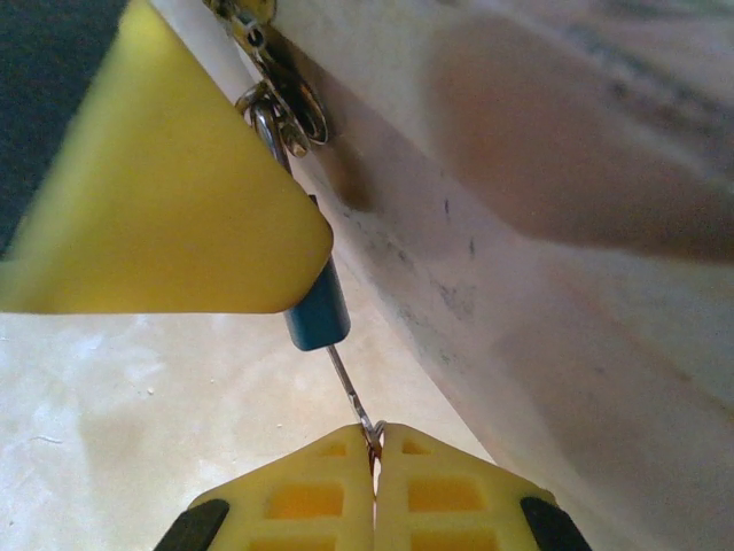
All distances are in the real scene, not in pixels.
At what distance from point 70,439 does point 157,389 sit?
0.110 feet

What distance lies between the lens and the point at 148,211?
0.05m

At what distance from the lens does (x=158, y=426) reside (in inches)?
5.69

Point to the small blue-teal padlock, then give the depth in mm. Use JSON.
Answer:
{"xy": [319, 316], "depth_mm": 77}

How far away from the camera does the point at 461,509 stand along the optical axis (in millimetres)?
72

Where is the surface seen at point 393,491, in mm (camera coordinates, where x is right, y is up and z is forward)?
(4, -31, 66)

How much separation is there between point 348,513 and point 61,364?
152 millimetres

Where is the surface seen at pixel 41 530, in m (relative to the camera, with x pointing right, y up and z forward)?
(-0.100, -0.077, 0.138)

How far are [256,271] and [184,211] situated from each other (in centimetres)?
1.4

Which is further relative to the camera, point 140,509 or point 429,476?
point 140,509

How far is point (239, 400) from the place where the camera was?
0.467 ft

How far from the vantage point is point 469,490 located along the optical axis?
0.07m

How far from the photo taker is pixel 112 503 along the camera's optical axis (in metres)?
0.14

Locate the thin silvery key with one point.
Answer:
(348, 390)

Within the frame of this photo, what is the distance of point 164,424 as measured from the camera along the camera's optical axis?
0.14 metres

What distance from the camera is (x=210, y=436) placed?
139 millimetres

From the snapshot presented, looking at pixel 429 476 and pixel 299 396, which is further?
pixel 299 396

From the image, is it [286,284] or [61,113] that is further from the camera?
[286,284]

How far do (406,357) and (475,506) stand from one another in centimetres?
7.0
